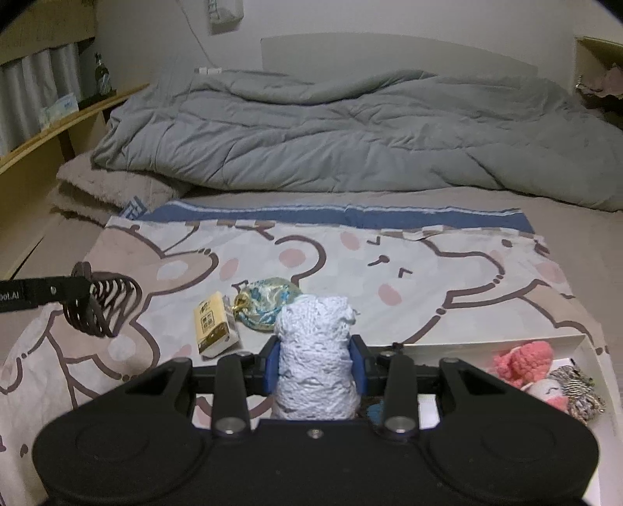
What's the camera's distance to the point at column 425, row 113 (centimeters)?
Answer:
About 72.0 centimeters.
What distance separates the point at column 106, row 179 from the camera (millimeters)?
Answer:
Roughly 608 millimeters.
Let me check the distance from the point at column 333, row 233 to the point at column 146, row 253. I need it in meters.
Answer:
About 0.385 meters.
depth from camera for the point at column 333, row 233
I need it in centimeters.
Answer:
Close to 51.7 centimeters.
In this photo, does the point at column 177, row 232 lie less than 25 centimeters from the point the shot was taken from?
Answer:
No.
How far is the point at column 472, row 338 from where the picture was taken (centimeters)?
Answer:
The point at column 472, row 338 sits about 34.0 centimeters away.
